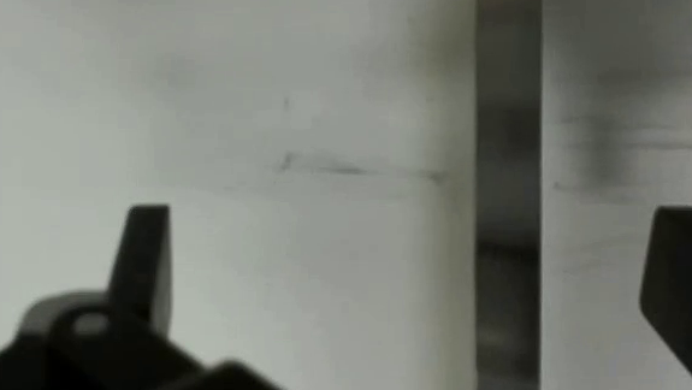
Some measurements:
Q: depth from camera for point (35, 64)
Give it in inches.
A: 8.4 in
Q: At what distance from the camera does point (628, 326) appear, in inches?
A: 8.0 in
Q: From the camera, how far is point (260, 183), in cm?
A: 21.0 cm
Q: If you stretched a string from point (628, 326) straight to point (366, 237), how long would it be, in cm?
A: 5.9 cm
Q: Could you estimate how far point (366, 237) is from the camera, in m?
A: 0.207 m
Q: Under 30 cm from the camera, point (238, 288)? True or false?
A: true
